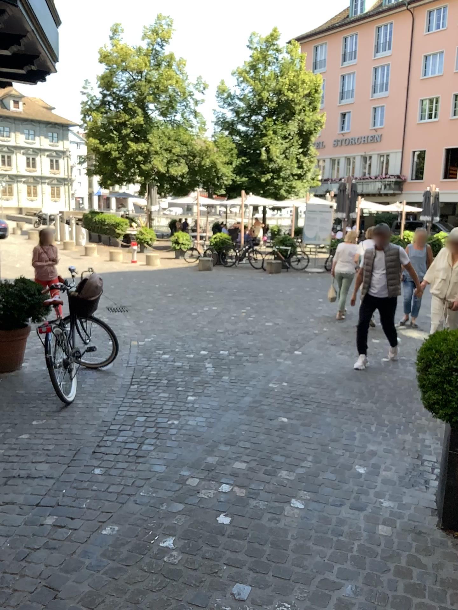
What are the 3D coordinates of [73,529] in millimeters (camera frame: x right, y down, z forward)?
(-833, 1207, 2740)

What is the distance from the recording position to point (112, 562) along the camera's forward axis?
2.48 metres

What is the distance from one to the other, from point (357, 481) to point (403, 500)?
32cm

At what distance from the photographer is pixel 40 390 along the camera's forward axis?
4930mm

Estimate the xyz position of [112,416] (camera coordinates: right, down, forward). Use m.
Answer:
(-1.00, 0.96, 4.34)

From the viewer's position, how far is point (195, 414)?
4445 millimetres

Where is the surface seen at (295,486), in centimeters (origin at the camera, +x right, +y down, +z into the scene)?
(42, 116, 325)

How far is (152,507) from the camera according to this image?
9.76 feet

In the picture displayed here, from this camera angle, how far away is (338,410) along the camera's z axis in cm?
464

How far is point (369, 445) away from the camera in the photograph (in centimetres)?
390

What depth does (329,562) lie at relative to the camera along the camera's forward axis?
2.52 m

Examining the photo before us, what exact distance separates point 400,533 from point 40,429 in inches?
108

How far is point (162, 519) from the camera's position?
2.86 metres

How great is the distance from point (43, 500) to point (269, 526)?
1333 mm

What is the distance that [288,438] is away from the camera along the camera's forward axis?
4.00 m
